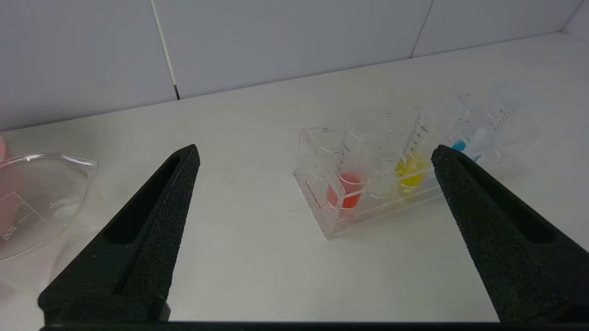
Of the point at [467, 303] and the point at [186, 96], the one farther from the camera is the point at [186, 96].
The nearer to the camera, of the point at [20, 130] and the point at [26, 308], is the point at [26, 308].
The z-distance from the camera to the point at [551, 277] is 64mm.
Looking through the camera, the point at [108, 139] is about 358mm away.
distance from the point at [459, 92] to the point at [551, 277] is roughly 475mm
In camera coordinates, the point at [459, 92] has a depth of 468mm.
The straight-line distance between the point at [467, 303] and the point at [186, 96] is 407mm.
